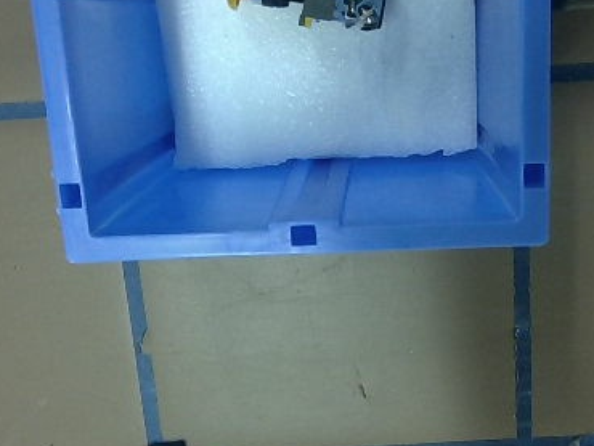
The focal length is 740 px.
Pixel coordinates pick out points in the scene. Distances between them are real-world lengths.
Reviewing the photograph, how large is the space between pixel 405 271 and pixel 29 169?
0.23 m

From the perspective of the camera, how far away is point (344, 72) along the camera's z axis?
1.295 ft

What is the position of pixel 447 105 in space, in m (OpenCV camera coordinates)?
(0.081, -0.064, 0.395)

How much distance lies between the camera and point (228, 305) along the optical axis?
47.1cm

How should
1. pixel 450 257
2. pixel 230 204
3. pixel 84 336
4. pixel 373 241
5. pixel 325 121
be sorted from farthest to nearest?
pixel 84 336 > pixel 450 257 > pixel 325 121 > pixel 230 204 > pixel 373 241

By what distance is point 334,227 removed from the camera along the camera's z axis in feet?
1.01

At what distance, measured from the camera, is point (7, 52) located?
0.44 meters

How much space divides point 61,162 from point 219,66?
0.392 ft

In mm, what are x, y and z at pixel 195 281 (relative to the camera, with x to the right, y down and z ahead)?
(-63, 36, 469)

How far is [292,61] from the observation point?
39.6 centimetres

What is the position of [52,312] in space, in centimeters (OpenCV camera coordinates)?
(-15.3, 5.5, 48.3)

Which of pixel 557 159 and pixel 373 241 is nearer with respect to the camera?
pixel 373 241

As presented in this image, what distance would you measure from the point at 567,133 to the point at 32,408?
1.246 feet

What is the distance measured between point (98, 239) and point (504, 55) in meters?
0.19

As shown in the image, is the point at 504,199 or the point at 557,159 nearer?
the point at 504,199

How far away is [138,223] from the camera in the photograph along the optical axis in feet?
1.09

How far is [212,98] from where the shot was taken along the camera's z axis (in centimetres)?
40.5

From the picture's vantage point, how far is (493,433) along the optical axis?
480 mm

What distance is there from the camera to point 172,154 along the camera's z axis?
0.41 metres

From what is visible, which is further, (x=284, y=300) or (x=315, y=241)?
(x=284, y=300)

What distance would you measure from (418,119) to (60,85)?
187 mm

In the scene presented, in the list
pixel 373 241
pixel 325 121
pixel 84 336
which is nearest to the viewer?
pixel 373 241

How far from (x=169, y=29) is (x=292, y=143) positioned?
0.09 metres
